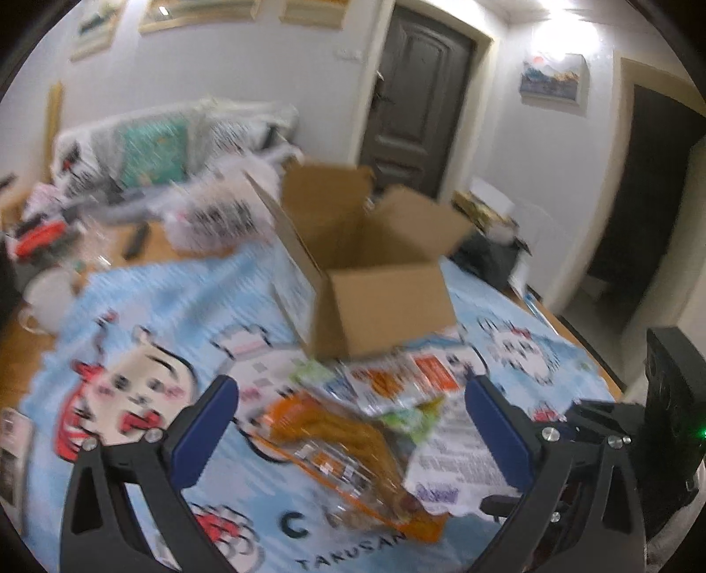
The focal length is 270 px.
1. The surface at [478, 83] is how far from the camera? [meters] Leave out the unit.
1.521
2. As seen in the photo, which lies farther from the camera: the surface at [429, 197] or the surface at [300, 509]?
surface at [429, 197]
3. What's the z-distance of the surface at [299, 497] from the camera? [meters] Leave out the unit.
0.164
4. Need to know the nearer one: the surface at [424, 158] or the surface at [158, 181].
surface at [158, 181]
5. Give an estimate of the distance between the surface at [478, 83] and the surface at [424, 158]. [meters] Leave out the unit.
0.888
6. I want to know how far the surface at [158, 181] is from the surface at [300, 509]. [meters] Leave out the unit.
1.596
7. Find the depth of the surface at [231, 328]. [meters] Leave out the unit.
0.302
